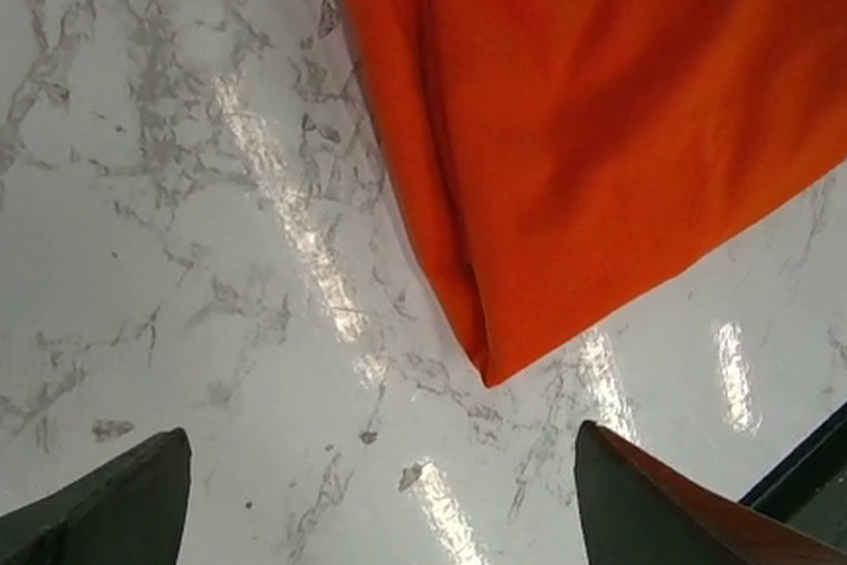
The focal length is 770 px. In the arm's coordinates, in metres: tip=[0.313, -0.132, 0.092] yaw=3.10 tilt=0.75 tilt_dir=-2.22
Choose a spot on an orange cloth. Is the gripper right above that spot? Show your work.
Orange cloth: pixel (617, 67)
Spot straight below the gripper: (240, 335)
Gap right in the image ≈ 0.111 m
Gap up in the image ≈ 0.075 m
Image right, in the arm's axes = (cos(yaw), sin(yaw)) = (cos(3.10), sin(3.10)) = (-0.999, 0.042)
Image up, in the arm's axes = (-sin(yaw), cos(yaw)) = (-0.042, -0.999)
Move = gap right × image right + gap up × image up = 0.111 × (-0.999, 0.042) + 0.075 × (-0.042, -0.999) = (-0.114, -0.070) m
Goal = tip + move = (0.313, -0.132) + (-0.114, -0.070) = (0.199, -0.202) m
Length of the move = √((-0.114)² + (-0.070)²) = 0.134 m
Lined up (within 0.02 m)? 0.134 ≥ 0.02, so no
